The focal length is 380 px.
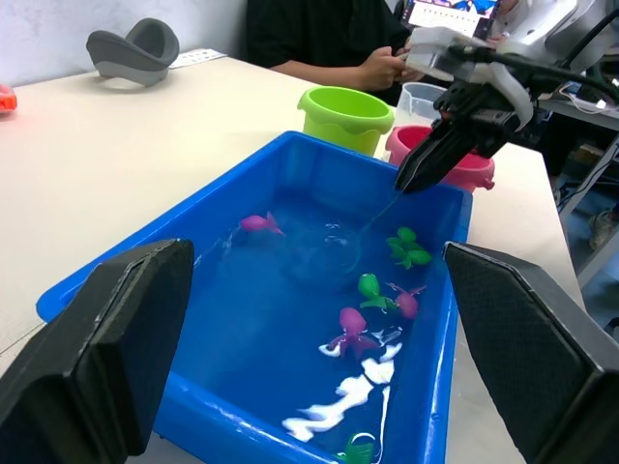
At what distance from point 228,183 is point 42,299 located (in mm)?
155

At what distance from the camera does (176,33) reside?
82.1 centimetres

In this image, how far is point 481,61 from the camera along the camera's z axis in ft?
0.861

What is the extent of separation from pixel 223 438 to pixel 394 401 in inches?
4.53

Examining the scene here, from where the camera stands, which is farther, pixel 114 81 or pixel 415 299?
pixel 114 81

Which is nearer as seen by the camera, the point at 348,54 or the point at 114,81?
the point at 114,81

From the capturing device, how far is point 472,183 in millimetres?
318

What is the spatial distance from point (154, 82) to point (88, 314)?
27.12 inches

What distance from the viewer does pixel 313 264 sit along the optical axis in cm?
32.1

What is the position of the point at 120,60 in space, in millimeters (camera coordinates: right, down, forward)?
(-291, -273, 588)

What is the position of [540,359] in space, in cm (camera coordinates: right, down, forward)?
(4.0, 2.1, 6.4)

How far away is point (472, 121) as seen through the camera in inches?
10.94

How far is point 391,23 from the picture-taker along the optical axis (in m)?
1.071

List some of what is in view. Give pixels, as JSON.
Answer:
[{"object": "clear cup", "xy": [423, 97]}]

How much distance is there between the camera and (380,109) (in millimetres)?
482

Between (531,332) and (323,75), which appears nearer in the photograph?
(531,332)

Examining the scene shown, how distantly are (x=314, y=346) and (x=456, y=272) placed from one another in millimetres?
169

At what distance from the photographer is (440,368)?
179mm
